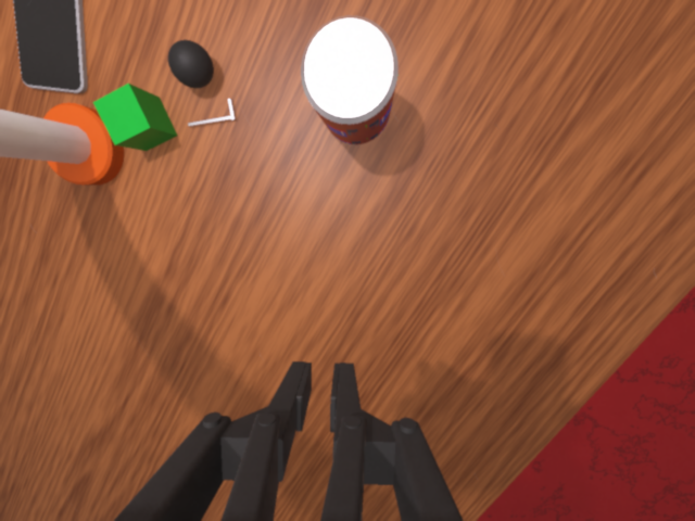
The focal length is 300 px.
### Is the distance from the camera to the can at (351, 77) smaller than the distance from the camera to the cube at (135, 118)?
yes

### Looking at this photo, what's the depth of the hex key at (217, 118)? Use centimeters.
34.0

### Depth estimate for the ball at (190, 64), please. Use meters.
0.298

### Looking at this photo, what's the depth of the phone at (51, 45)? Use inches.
13.2

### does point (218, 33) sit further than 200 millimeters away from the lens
yes

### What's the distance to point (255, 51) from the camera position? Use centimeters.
32.6

